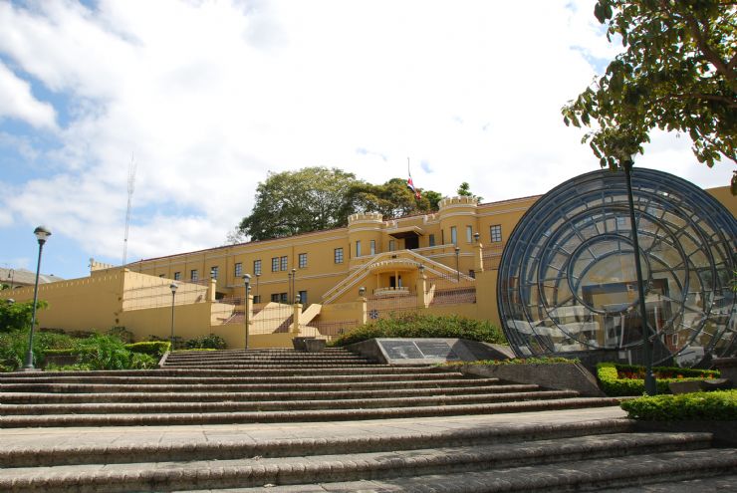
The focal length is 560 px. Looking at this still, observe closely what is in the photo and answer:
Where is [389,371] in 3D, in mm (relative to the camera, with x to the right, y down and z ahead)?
(551, 3231, 14453)

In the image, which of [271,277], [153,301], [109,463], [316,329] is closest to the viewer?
[109,463]

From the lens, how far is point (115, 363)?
16.8 meters

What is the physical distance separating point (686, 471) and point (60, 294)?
3797 cm

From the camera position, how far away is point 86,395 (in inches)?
381

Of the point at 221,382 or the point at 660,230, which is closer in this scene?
the point at 221,382

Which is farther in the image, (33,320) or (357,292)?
(357,292)

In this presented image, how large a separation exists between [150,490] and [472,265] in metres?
37.6

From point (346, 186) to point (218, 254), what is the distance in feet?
46.6

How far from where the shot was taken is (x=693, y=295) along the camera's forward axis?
579 inches

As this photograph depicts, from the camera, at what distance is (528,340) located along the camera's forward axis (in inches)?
688

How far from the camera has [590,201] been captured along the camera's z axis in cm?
1686

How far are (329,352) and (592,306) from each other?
850cm

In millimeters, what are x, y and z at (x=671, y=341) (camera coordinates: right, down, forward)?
(8020, 2502, 14844)

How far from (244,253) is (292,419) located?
44.1 meters

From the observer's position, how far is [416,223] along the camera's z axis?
4662 centimetres

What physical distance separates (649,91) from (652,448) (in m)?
5.16

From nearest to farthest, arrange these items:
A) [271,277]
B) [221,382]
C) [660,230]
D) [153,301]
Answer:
[221,382]
[660,230]
[153,301]
[271,277]

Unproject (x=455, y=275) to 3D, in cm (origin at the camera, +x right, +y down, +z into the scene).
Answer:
(583, 193, 3756)

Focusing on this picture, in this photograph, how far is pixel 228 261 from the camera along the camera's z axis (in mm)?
52719

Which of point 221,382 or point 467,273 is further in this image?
point 467,273

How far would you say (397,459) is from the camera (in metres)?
5.97

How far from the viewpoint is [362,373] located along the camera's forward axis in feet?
46.4
